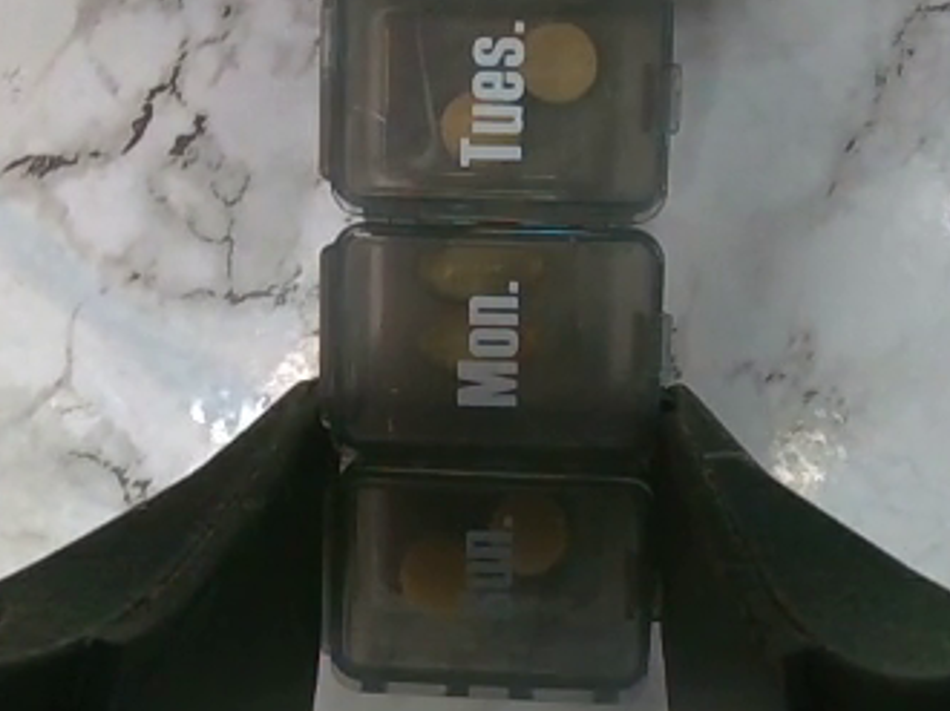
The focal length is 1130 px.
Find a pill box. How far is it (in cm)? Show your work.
Position in the image: (470, 582)
Endpoints: (485, 691), (493, 475)
Span in the image = sqrt((493 - 485)^2 + (691 - 475)^2) = 216 px
True span ≈ 2.7 cm
Depth = focal length * true span / span in the image = 1130 * 2.7 / 216 = 14.1 cm
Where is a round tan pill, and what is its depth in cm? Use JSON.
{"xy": [559, 56], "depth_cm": 12.7}
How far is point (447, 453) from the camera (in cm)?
13.3
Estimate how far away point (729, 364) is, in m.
0.152
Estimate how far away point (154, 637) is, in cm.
7.5
